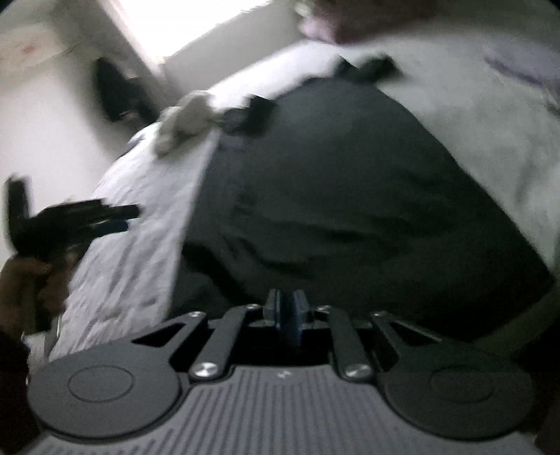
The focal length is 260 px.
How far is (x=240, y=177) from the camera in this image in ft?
1.227

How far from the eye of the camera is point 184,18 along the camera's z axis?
1.797m

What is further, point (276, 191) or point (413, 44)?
point (413, 44)

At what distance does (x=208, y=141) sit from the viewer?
0.608 m

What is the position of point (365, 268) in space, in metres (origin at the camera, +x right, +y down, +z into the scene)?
(0.062, 0.026, 0.188)

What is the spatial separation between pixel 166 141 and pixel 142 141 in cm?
90.5

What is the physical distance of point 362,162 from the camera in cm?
27.1

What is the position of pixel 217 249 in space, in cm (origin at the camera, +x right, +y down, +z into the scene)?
(-7.3, 1.7, 28.4)

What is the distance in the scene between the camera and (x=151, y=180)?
25.03 inches

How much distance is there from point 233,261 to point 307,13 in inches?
43.77

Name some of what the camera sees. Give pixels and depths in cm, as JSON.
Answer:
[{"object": "garment", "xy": [333, 182], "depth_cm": 27.1}]

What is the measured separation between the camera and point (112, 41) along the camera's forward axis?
164.8 centimetres

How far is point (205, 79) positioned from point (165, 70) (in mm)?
466

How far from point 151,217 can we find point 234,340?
1.492ft

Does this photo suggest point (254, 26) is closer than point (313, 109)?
No

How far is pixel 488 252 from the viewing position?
14.2cm

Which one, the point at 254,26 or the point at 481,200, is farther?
the point at 254,26

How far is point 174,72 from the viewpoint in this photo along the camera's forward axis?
2.115 meters
